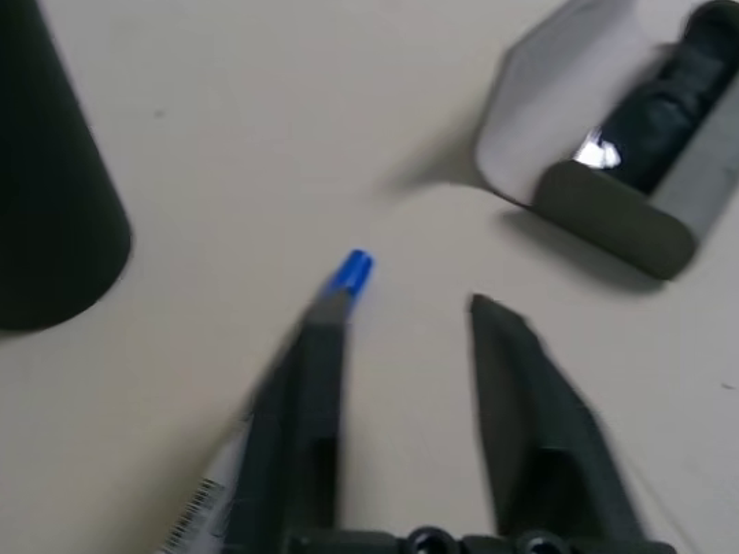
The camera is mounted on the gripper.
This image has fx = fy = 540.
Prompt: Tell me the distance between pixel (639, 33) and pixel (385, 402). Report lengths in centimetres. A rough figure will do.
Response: approximately 23 cm

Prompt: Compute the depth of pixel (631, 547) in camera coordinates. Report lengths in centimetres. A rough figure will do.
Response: approximately 6 cm

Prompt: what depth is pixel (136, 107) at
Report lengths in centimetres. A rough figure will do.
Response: approximately 24 cm

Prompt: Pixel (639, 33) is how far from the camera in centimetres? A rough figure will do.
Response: approximately 27 cm

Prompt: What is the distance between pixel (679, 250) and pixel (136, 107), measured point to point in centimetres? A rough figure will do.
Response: approximately 23 cm

